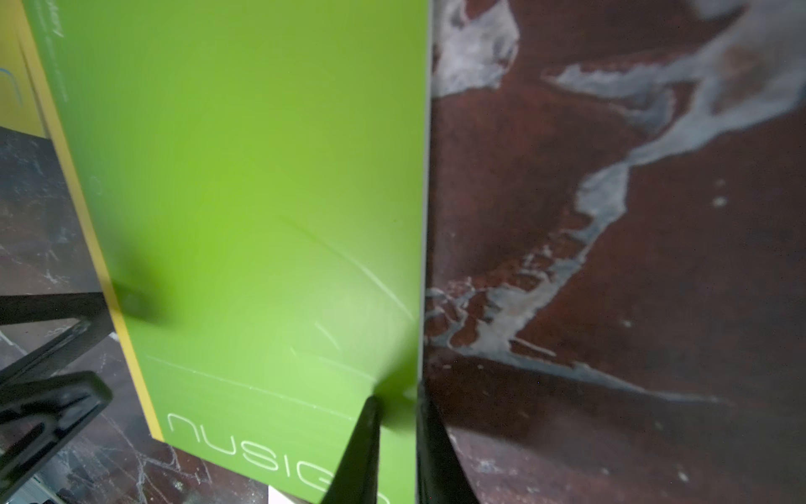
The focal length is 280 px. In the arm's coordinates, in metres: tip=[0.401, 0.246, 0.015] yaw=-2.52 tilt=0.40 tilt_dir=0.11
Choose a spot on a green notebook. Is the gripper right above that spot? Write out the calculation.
Green notebook: at (236, 119)
Spot straight below the gripper: (401, 402)
Gap right in the picture ≈ -0.050 m
Gap up in the picture ≈ 0.086 m
Picture right, in the arm's axes = (cos(yaw), sin(yaw)) = (cos(-2.52), sin(-2.52)) = (-0.813, -0.582)
Picture up, in the arm's axes = (-sin(yaw), cos(yaw)) = (0.582, -0.813)
Move = gap right × picture right + gap up × picture up = -0.050 × (-0.813, -0.582) + 0.086 × (0.582, -0.813) = (0.091, -0.041) m
Target = tip + move = (0.401, 0.246) + (0.091, -0.041) = (0.492, 0.205) m
Length of the move = √(0.091² + (-0.041)²) = 0.100 m
Lined up (within 0.02 m)? 0.100 ≥ 0.02, so no
